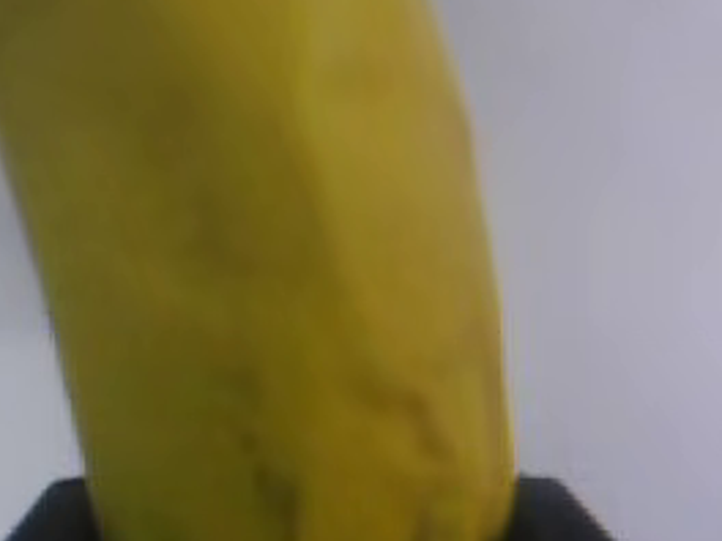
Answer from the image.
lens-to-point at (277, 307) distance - 3.1 inches.
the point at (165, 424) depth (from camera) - 3.2 inches.
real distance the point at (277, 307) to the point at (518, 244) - 7.2 inches.
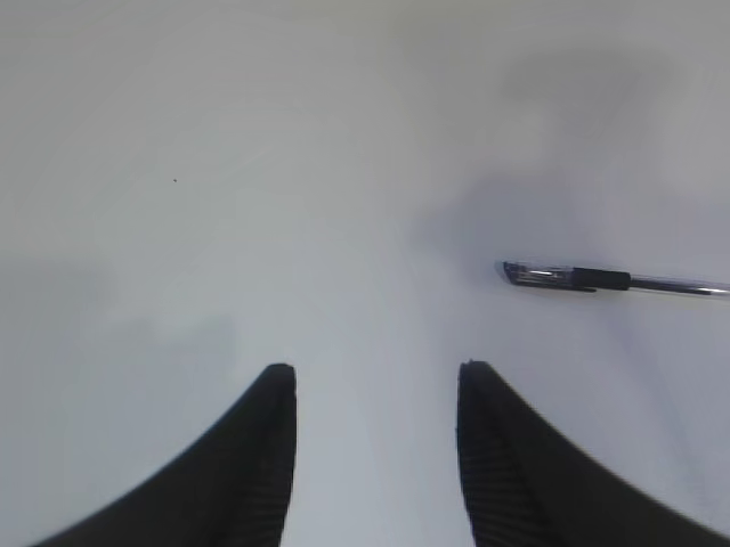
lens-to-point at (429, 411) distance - 12.2 inches.
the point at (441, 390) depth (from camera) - 12.3 inches.
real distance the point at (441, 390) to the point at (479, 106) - 7.0 inches.
